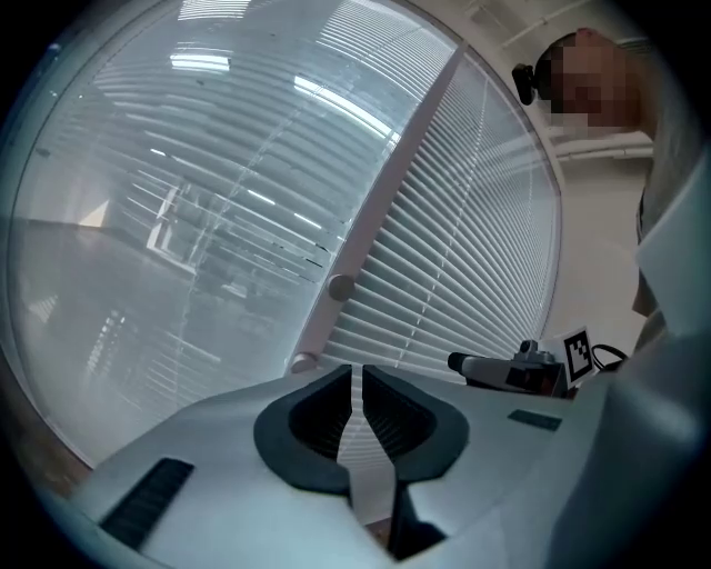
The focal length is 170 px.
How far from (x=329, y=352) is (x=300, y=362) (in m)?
0.049

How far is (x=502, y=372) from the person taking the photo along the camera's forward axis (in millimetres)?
139

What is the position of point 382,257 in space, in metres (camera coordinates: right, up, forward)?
(0.039, 0.040, 0.243)

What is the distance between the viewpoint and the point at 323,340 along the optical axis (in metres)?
0.200

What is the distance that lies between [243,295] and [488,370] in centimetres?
29.1

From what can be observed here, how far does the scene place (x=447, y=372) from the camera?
1.126 feet

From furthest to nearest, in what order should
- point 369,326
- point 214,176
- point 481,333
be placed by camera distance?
1. point 481,333
2. point 369,326
3. point 214,176

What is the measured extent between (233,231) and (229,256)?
29 mm

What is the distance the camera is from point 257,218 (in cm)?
17.0

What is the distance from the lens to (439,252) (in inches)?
11.20

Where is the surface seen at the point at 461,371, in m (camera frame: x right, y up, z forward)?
(0.119, -0.099, 0.159)

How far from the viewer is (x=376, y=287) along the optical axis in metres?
0.246

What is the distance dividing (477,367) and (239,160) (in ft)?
1.206

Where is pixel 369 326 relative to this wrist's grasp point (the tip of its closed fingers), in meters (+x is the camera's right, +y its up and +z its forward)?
(0.012, -0.010, 0.142)

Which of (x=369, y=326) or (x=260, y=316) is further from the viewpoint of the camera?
(x=369, y=326)

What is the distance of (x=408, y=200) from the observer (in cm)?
24.5

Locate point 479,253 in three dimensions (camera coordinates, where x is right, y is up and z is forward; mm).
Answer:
(279, 69, 327)

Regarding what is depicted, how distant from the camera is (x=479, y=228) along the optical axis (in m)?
0.318

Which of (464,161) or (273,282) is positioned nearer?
(273,282)

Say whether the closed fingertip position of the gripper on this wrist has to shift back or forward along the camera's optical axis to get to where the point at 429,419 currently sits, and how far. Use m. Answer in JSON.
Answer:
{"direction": "back", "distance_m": 0.057}

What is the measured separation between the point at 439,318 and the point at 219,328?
358 mm

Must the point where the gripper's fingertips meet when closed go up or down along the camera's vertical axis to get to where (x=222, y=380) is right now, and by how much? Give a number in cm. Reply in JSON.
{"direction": "down", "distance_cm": 7.7}

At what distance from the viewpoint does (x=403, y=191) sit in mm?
239

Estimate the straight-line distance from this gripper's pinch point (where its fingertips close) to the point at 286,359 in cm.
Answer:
14.0

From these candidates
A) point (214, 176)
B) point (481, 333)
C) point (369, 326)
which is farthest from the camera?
point (481, 333)

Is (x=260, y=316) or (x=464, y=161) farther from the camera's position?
(x=464, y=161)

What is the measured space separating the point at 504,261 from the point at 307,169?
0.516 metres
